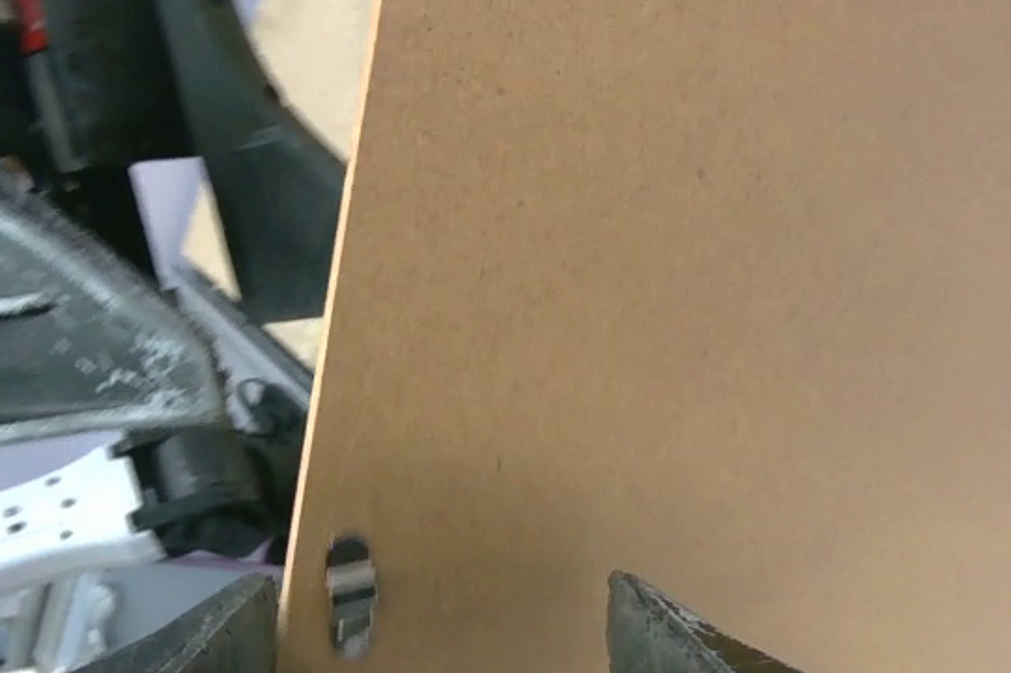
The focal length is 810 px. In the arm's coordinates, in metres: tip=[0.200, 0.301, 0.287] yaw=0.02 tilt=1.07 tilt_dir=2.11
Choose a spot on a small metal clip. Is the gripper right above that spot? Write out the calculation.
Small metal clip: at (348, 561)
Going straight down, the gripper lands at: (468, 590)
Gap right in the picture ~ -0.003 m
Gap up in the picture ~ 0.006 m
Picture right, in the arm's axes = (cos(yaw), sin(yaw)) = (cos(0.02), sin(0.02)) = (1.000, 0.020)
Picture up, in the arm's axes = (-sin(yaw), cos(yaw)) = (-0.020, 1.000)
Move = gap right * picture right + gap up * picture up = -0.003 * (1.000, 0.020) + 0.006 * (-0.020, 1.000) = (-0.003, 0.006) m
Target = tip + move = (0.200, 0.301) + (-0.003, 0.006) = (0.197, 0.307) m
Distance to move = sqrt((-0.003)**2 + 0.006**2) = 0.007 m
Lined up (within 0.02 m)? 0.007 < 0.02, so yes
